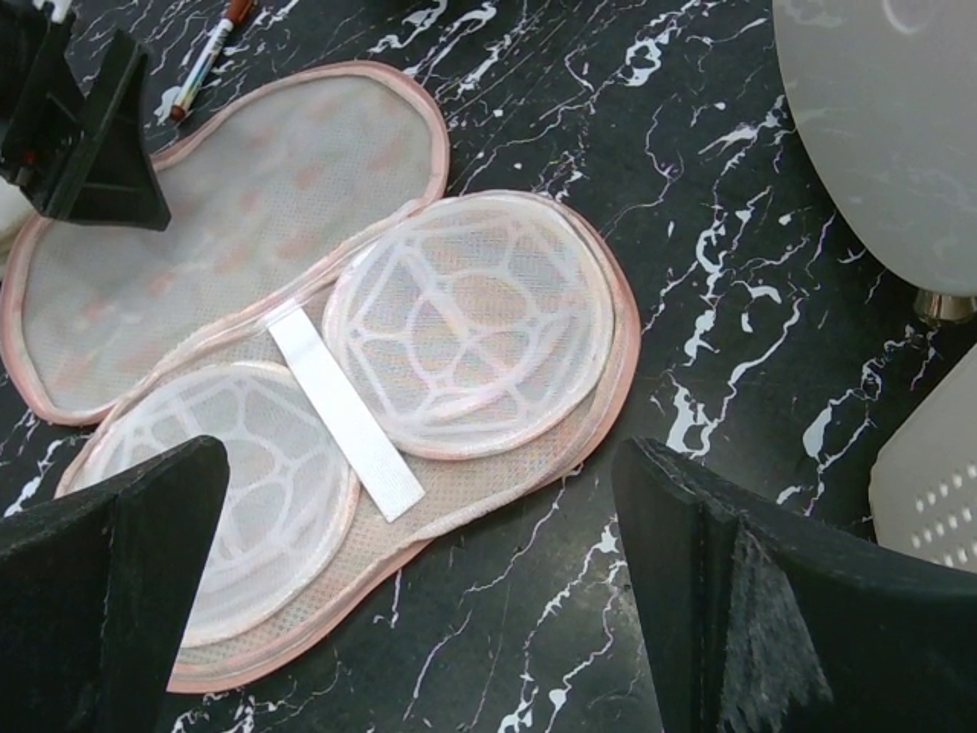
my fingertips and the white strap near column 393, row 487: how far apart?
7 inches
